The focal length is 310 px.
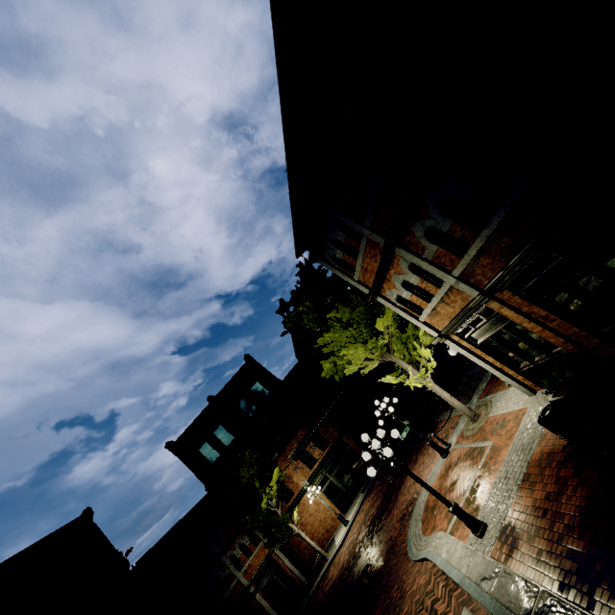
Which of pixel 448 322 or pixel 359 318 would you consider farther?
pixel 359 318

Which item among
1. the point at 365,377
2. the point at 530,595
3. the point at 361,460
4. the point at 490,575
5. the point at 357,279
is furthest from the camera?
the point at 365,377

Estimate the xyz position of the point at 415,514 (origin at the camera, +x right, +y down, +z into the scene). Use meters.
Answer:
(4.47, 8.57, 12.72)

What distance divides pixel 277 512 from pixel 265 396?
8.91m

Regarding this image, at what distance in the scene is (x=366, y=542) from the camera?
53.9 ft

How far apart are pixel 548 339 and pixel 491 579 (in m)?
5.59

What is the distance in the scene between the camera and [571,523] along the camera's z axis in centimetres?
576

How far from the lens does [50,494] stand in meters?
76.2

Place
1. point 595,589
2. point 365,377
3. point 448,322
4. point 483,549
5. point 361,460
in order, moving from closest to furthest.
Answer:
point 595,589 → point 483,549 → point 448,322 → point 361,460 → point 365,377

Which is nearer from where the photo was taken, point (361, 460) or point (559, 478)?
point (559, 478)

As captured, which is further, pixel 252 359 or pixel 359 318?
pixel 252 359

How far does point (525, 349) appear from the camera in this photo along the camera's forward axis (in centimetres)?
920

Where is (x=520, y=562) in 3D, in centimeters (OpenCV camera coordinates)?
(433, 519, 625)

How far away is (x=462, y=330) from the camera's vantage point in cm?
1029

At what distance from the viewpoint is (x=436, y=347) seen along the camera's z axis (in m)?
31.6

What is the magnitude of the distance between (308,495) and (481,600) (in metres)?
18.5

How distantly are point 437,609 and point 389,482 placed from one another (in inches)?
492

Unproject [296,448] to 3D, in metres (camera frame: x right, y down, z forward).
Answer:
(-0.97, 12.39, 27.06)

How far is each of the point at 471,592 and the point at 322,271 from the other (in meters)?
12.5

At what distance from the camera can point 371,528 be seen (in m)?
17.1

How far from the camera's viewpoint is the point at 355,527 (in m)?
20.6

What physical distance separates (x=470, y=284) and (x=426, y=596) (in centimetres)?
877

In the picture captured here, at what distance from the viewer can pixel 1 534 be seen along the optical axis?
218 ft
